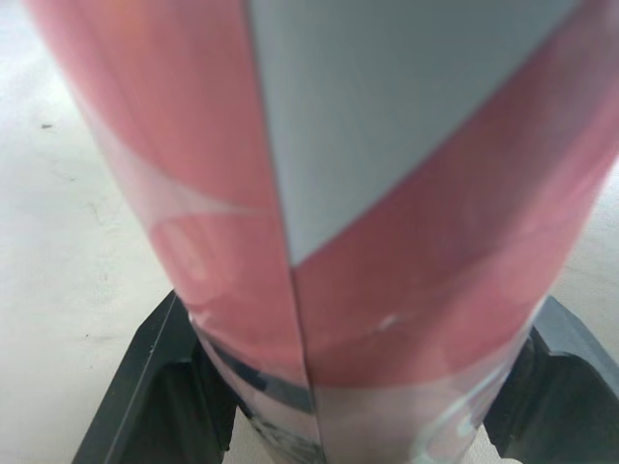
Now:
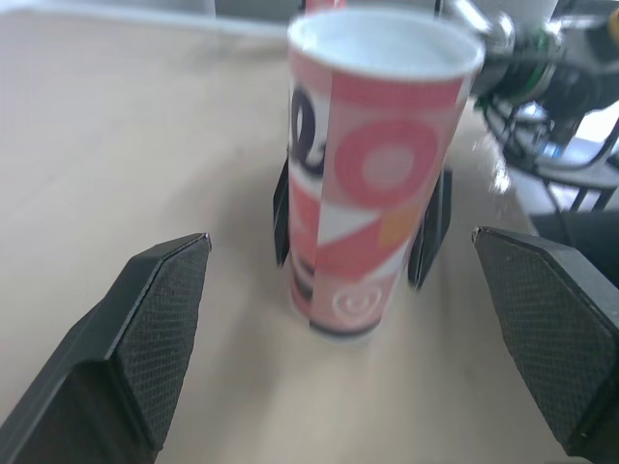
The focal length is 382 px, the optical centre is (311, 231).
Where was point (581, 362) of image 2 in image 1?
on the gripper
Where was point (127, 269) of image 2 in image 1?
on the gripper
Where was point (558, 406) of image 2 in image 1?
on the gripper
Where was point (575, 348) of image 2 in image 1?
on the gripper
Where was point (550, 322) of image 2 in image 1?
on the gripper
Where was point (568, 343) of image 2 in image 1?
on the gripper
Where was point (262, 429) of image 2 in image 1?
out of view
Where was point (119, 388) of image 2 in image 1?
on the gripper
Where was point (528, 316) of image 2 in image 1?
on the gripper
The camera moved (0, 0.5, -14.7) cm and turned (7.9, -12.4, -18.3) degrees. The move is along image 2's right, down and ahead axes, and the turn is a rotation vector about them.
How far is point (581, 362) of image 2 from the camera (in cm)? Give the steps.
Same point in image 1: it moves with the camera, so can't triangulate
Estimated depth ~ 6.3 cm
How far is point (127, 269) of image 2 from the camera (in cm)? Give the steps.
Same point in image 1: it moves with the camera, so can't triangulate
Estimated depth ~ 7.3 cm
